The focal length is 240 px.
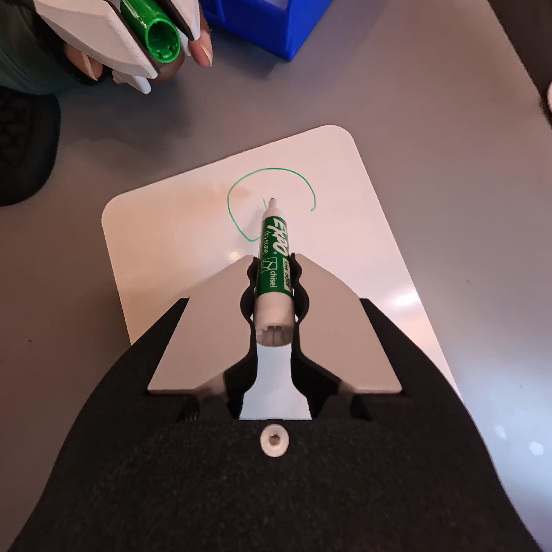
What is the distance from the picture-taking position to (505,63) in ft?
0.70

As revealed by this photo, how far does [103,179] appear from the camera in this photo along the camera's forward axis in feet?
0.70

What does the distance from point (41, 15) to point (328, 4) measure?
0.24 m

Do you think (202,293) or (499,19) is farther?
(499,19)

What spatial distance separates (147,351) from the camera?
0.07 meters

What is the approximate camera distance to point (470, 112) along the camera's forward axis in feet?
0.69

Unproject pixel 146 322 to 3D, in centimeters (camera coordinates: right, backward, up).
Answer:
(-10.7, -19.5, -3.7)

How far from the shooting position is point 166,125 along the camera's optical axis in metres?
0.22

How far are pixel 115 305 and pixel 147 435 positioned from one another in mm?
179

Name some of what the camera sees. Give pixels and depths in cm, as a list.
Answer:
- cap [161,41]: 11.0 cm
- white whiteboard [375,265]: 19.6 cm
- open green curve [275,168]: 20.8 cm
- green marker [275,265]: 11.3 cm

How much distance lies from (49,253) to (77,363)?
9.8cm

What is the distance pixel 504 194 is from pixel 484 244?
47 millimetres

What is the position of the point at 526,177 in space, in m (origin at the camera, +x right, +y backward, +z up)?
(0.210, -0.200, 0.083)

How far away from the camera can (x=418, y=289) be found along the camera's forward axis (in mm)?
192

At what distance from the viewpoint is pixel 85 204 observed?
0.691 ft

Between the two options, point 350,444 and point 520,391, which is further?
point 520,391

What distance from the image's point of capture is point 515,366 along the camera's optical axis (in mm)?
183

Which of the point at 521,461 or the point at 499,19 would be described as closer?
the point at 521,461
